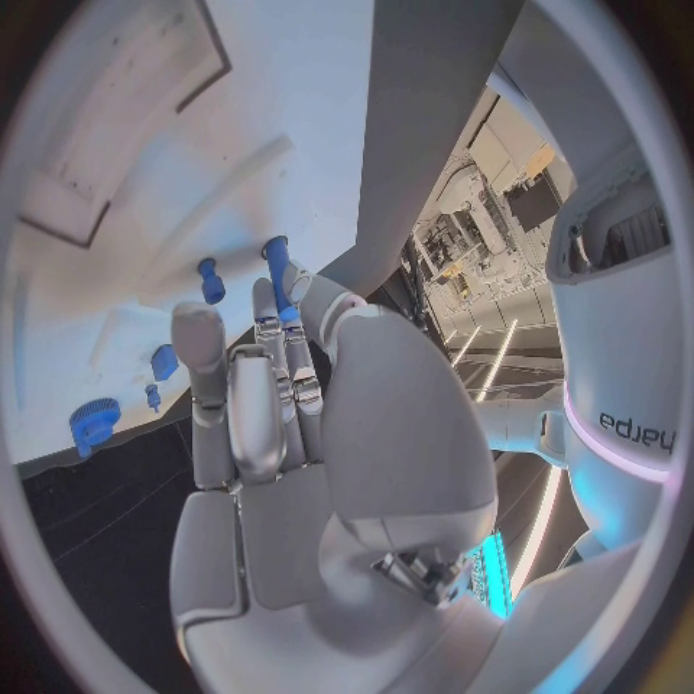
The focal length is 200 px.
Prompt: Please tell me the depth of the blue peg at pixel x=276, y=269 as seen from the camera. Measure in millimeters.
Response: 126 mm

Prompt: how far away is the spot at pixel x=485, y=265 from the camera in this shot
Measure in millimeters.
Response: 2739 mm

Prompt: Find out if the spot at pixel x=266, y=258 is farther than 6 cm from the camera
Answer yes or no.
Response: yes

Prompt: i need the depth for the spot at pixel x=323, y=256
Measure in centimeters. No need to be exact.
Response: 21 cm

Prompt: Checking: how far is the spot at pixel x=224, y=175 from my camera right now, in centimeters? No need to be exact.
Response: 7 cm

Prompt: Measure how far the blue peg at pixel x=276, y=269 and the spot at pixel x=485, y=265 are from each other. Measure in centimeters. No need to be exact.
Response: 382 cm

